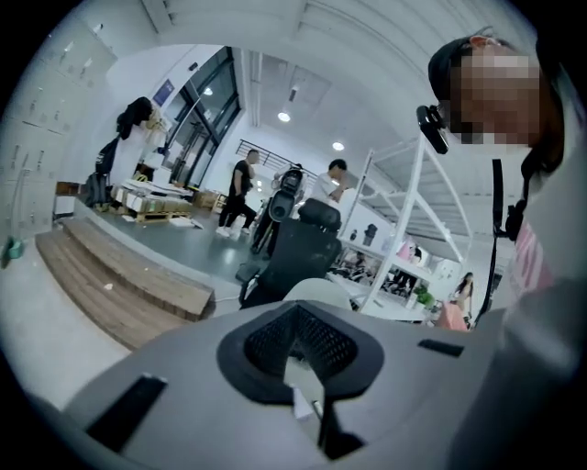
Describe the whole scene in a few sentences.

A fisheye view shows a bright indoor workspace with white walls, tall lockers on the left and a short set of wooden steps leading to a raised grey floor. Several people stand in the background near a black office chair and a white metal frame, while a person with a blurred face leans in at the upper right. A dark gripper sits at the bottom centre above a grey surface.

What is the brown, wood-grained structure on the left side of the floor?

It is a short set of wooden steps.

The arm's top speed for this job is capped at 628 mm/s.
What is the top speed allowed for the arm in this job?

The arm's top speed is capped at 628 mm/s.

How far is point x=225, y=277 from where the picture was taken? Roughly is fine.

1.2 m

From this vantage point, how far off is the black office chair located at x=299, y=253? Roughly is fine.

1.0 m

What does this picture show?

It shows a wide-angle view of a busy indoor workspace with people, an office chair, wooden steps and a gripper in the foreground.

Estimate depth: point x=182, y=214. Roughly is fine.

2.0 m

